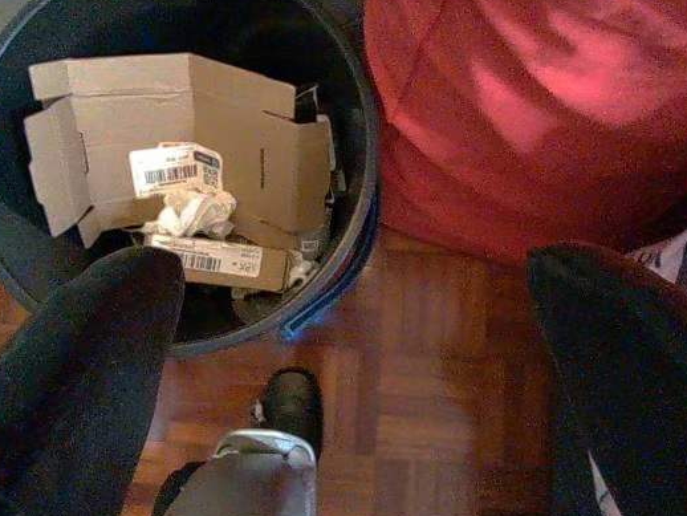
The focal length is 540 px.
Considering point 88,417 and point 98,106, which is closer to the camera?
point 88,417

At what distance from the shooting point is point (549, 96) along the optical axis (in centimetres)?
27.0

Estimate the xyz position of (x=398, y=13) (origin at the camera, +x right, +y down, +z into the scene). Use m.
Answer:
(0.030, -0.134, 0.285)

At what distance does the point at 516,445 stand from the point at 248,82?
50.2 cm

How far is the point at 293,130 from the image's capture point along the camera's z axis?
43.4 centimetres

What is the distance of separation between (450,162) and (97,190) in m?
0.320

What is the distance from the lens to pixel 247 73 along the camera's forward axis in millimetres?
431

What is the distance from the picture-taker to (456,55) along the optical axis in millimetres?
269

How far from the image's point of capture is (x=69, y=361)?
0.064 m

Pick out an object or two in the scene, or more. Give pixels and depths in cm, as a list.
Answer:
- smaller labelled carton (218, 261): 47.7 cm
- flattened brown cardboard box (186, 131): 49.4 cm
- white barcode label (171, 166): 50.4 cm
- crumpled white paper scrap (196, 212): 49.3 cm

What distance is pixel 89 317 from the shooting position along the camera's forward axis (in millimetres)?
70

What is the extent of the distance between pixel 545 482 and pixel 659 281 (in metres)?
0.630

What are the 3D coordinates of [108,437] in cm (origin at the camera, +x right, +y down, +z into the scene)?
(-3.2, 2.4, 7.2)

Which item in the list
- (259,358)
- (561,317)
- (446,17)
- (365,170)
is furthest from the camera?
(259,358)

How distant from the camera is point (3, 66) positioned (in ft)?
1.254

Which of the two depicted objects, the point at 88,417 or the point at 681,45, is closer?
the point at 88,417

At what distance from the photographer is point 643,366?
0.071m
